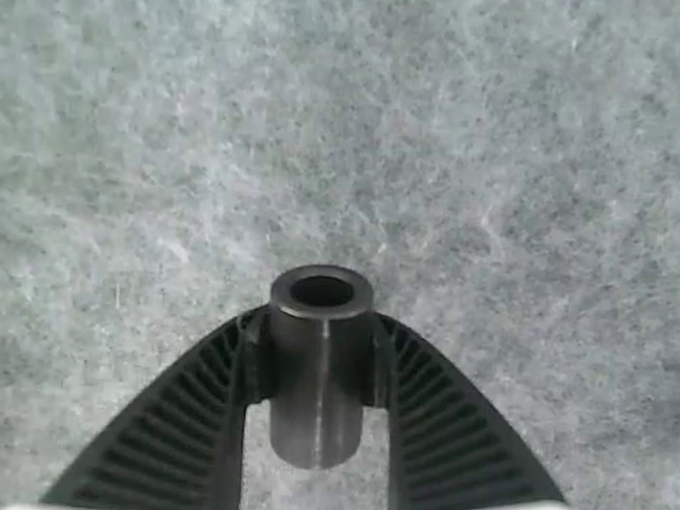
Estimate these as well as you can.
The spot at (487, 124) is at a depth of 127mm.
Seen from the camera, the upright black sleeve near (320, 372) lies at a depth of 110mm.
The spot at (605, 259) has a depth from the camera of 132mm.
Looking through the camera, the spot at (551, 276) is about 133mm away.
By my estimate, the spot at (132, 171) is 135mm from the camera.
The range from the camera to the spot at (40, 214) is 139mm.
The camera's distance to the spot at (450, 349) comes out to 139mm.
